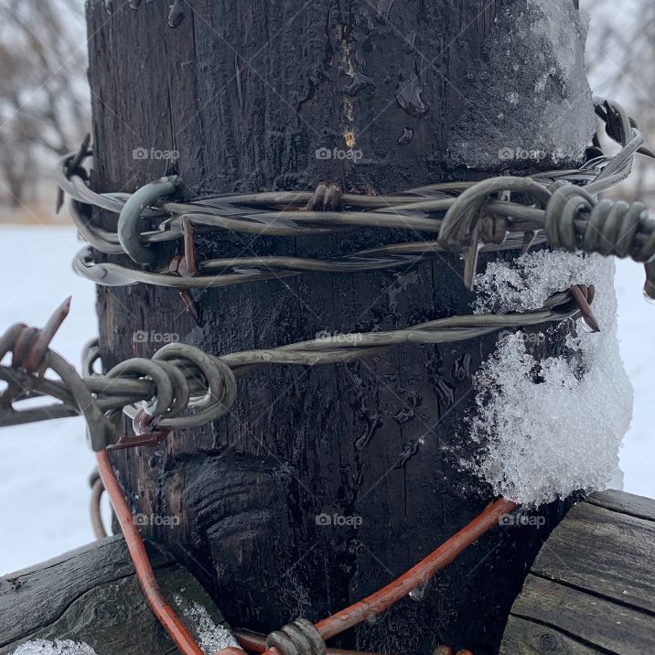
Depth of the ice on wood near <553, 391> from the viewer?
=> That's 33.6 cm.
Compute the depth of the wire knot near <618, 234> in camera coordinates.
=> It's 26.2 cm away.
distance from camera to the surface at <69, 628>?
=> The depth is 30.4 cm.
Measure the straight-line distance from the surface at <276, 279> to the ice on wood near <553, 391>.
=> My estimate is 10.0 cm.
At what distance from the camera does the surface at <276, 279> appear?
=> About 32.0 cm.
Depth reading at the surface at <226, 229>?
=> It's roughly 31.3 cm from the lens.
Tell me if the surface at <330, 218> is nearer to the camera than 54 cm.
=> Yes.
